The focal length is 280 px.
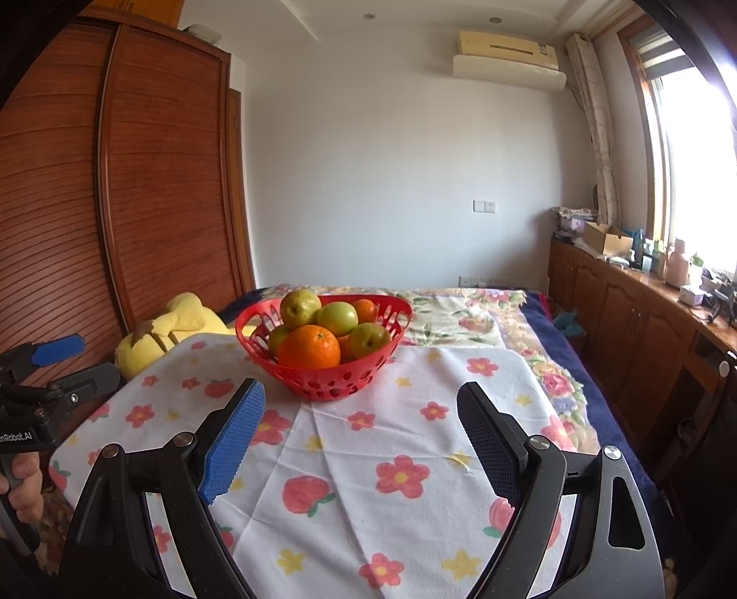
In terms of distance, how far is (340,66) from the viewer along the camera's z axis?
5.350 feet

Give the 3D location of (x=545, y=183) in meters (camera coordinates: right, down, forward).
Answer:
(1.394, -0.919, 1.672)

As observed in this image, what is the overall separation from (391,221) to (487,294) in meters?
1.022

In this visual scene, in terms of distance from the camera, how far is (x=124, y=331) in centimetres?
72.2

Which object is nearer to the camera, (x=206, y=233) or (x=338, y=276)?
(x=206, y=233)

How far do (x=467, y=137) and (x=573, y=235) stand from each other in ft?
3.377

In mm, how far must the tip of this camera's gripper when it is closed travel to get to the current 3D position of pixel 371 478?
181

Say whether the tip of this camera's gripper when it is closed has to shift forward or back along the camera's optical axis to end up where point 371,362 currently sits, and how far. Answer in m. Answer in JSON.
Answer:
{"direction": "forward", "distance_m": 0.178}

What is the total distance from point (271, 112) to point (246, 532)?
2562mm

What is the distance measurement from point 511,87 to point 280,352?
235.7 cm

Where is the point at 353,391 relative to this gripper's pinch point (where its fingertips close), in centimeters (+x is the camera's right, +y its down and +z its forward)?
(-1.2, 7.9, 23.9)

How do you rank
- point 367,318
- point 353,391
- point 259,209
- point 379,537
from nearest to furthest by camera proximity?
point 379,537 < point 353,391 < point 367,318 < point 259,209

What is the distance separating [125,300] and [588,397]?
59.04 inches

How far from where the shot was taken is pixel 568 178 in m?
1.597

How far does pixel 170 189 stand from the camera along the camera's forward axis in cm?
85.4

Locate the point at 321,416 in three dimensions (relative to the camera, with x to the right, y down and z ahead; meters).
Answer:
(-0.050, 0.140, 0.336)

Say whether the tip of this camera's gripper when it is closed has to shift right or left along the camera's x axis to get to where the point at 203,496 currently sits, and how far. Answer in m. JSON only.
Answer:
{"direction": "left", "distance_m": 0.044}

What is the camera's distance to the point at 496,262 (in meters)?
2.010

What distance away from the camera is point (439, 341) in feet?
3.309

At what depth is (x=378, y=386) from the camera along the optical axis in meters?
0.388

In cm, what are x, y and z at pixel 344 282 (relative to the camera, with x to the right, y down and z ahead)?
(-14.1, -19.0, 235.4)

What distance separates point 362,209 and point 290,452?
201.4 centimetres

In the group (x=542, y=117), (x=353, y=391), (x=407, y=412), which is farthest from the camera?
(x=542, y=117)

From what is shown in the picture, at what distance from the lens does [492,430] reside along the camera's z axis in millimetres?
79

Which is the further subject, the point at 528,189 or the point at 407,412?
the point at 528,189

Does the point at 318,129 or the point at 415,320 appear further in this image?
the point at 318,129

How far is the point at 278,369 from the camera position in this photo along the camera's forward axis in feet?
0.970
